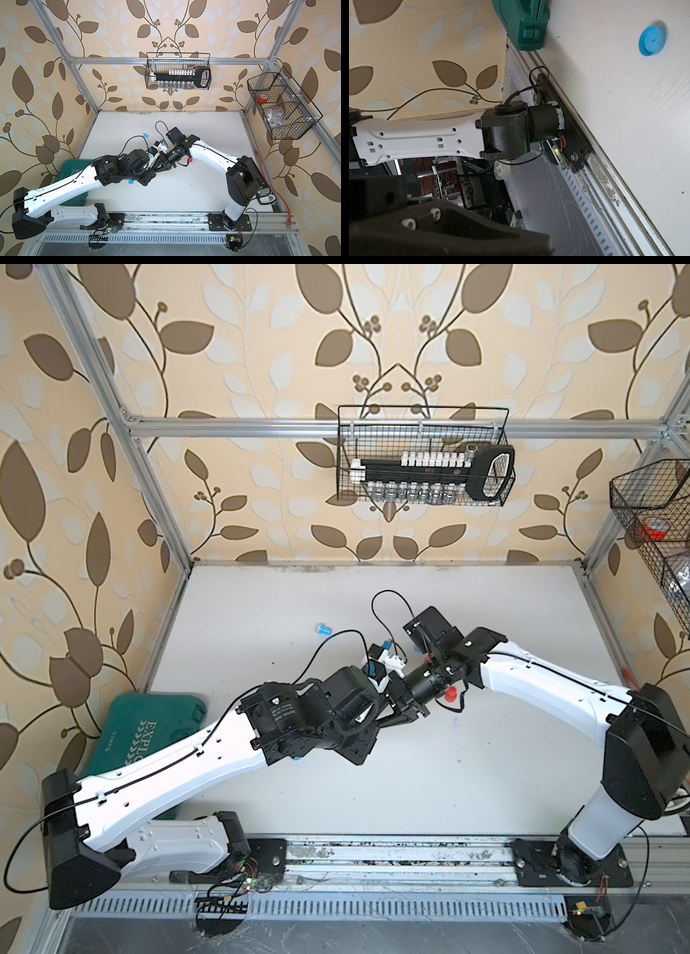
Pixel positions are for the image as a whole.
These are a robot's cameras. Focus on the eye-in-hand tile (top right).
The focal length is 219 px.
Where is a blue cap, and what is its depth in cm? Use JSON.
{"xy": [651, 40], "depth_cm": 21.2}
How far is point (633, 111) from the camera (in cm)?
25.2
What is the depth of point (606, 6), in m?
0.25
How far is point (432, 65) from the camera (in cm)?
57.0
